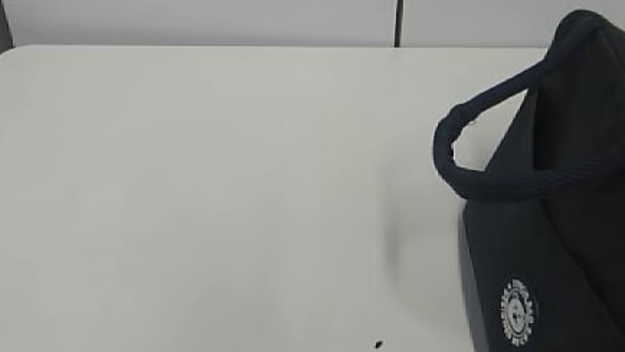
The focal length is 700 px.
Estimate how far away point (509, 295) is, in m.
0.395
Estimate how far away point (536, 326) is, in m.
0.368
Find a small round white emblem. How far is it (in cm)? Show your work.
Position in the image: (514, 312)
Opposite edges: (517, 280), (517, 346)
Size in the image = 346 - 280 = 66 px
Actual size: about 3.5 cm
Distance = focal length * actual size / size in the image = 700 * 3.5 / 66 = 37.1 cm
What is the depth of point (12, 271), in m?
0.451
